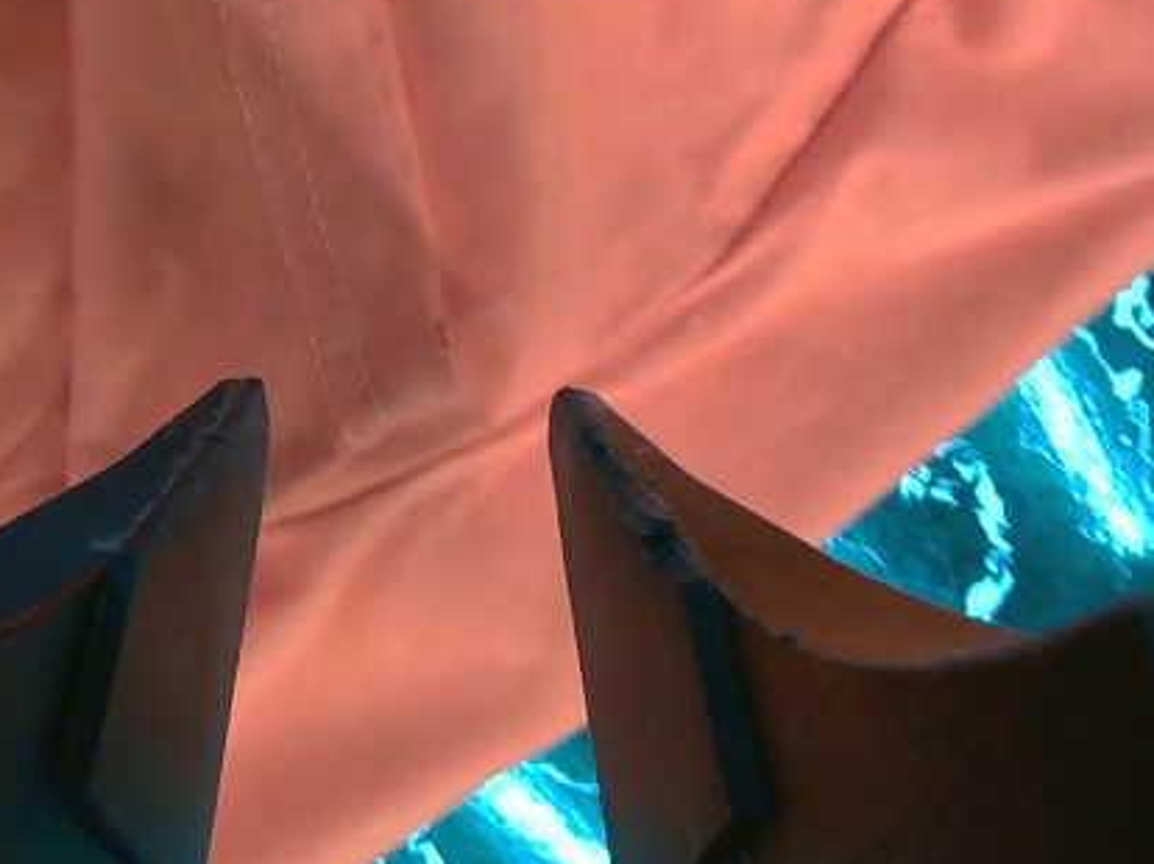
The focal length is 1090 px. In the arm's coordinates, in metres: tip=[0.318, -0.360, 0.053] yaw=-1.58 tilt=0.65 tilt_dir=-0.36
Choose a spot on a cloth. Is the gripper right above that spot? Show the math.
Cloth: at (427, 18)
Going straight down, the gripper lands at: (384, 384)
Error right in the image ≈ 0.008 m
Error up in the image ≈ 0.053 m
Image right, in the arm's axes = (cos(yaw), sin(yaw)) = (cos(-1.58), sin(-1.58)) = (-0.009, -1.000)
Image up, in the arm's axes = (-sin(yaw), cos(yaw)) = (1.000, -0.009)
Move = error right * image right + error up * image up = 0.008 * (-0.009, -1.000) + 0.053 * (1.000, -0.009) = (0.053, -0.008) m
New position = tip + move = (0.318, -0.360) + (0.053, -0.008) = (0.371, -0.368) m
Length of the move = sqrt(0.053^2 + (-0.008)^2) = 0.054 m
Lined up (within 0.02 m)? 0.054 >= 0.02, so no
